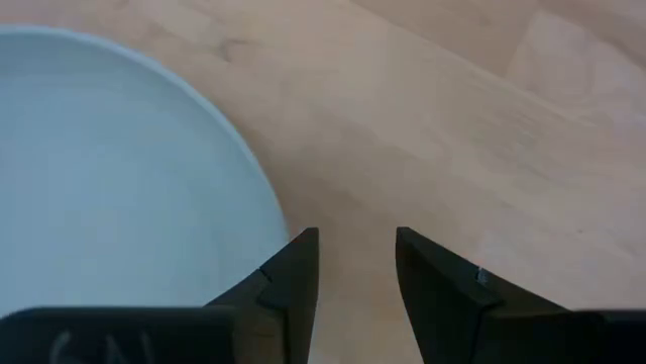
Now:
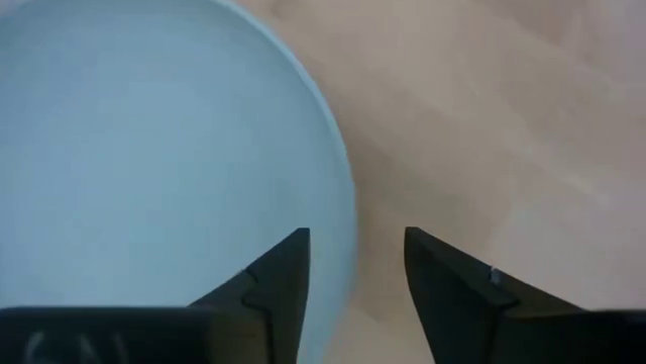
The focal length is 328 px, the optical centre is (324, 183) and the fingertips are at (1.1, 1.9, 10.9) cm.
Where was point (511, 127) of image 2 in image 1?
[464, 157]
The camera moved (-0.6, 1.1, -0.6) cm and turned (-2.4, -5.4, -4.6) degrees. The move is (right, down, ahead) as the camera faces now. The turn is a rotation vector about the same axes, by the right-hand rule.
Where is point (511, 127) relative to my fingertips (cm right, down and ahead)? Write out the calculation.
In image 1: (464, 157)
Lens distortion: small
Without the rotation = (464, 157) rotated by (2.4, 5.4, 4.6) degrees = (505, 155)
Parallax in y = 155 - 127 = 28 px
Pixels from centre = 155 - 183 = -28 px
Depth = (focal length * move down - pixels from centre * move ahead) / parallax = (328 * 1.1 - (-28) * (-0.6)) / 28 = (360.8 - 16.8) / 28 = 344 / 28 = 12.3 cm
Right of the camera = (x - centre x) * depth / focal length = (511 - 324) * 12.3 / 328 = 7.0 cm
Down from the camera = (y - centre y) * depth / focal length = (127 - 183) * 12.3 / 328 = -2.1 cm
From the fingertips = (right, down, depth) - fingertips = (7.0, -2.1, 12.3) - (1.1, 1.9, 10.9) = (5.9, -4.0, 1.4) cm
Between the fingers? no
